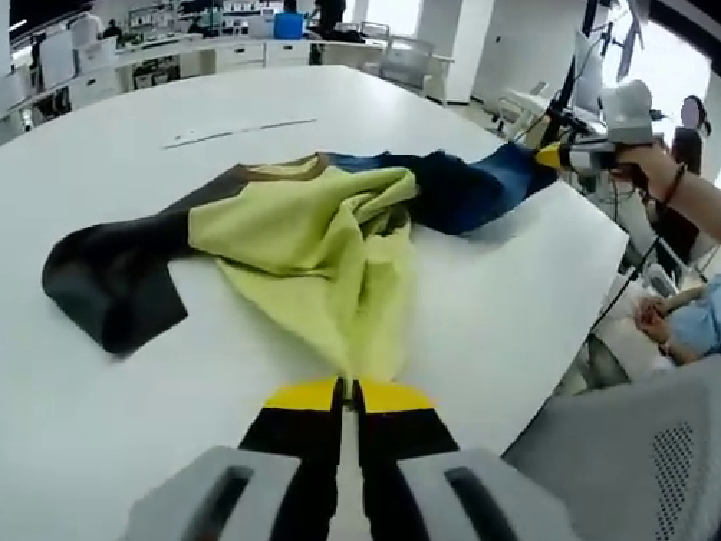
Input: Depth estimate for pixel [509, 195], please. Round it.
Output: 33 centimetres.
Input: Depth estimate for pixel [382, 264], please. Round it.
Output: 26 centimetres.
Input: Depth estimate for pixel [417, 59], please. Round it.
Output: 235 centimetres.
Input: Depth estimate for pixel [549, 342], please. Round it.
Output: 26 centimetres.
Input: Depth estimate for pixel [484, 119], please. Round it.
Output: 364 centimetres.
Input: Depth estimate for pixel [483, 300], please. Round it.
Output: 28 centimetres.
